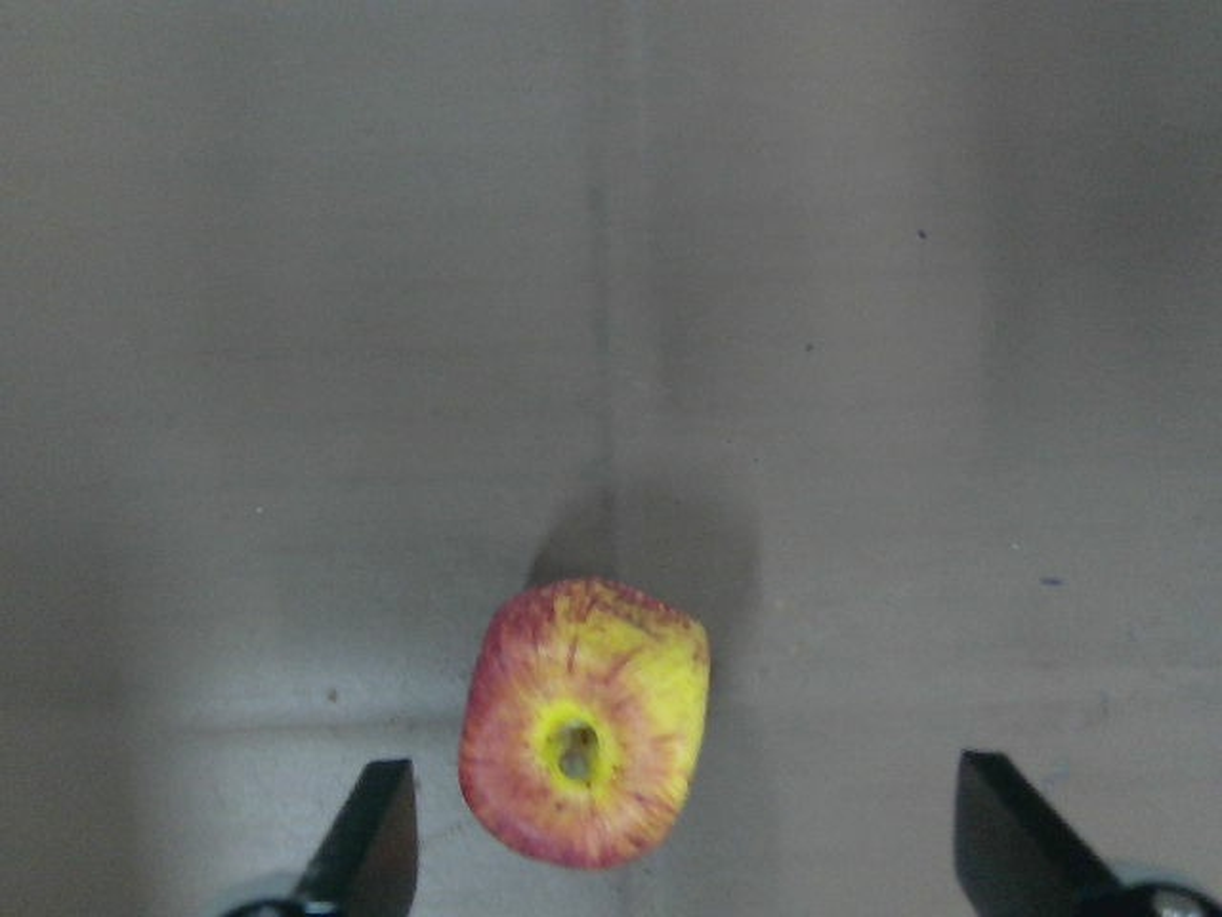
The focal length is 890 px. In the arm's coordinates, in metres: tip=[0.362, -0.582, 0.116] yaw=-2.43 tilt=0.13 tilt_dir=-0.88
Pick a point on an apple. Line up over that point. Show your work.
Apple: at (583, 726)
Going straight down, the gripper lands at: (668, 717)
Offset right in the image ~ -0.020 m
Offset up in the image ~ -0.004 m
Image right, in the arm's axes = (cos(yaw), sin(yaw)) = (cos(-2.43), sin(-2.43)) = (-0.757, -0.653)
Image up, in the arm's axes = (-sin(yaw), cos(yaw)) = (0.653, -0.757)
Move = offset right * image right + offset up * image up = -0.020 * (-0.757, -0.653) + (-0.004) * (0.653, -0.757) = (0.013, 0.016) m
Goal = tip + move = (0.362, -0.582) + (0.013, 0.016) = (0.375, -0.566) m
Length of the move = sqrt(0.013**2 + 0.016**2) = 0.021 m
Already lined up (within 0.02 m)? 0.021 >= 0.02, so no
